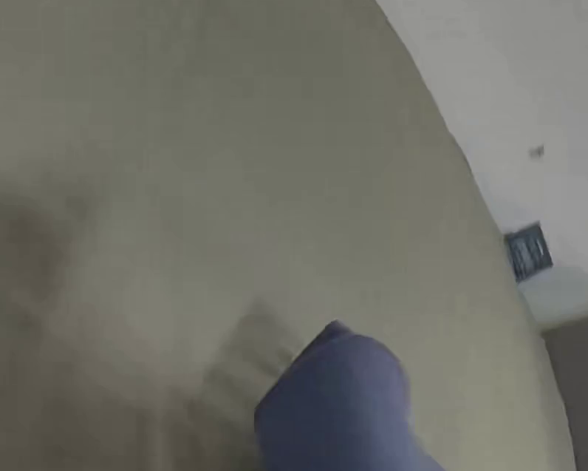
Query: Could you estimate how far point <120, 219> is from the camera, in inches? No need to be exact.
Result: 5 inches
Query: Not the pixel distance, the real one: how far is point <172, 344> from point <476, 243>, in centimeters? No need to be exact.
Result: 61 centimeters
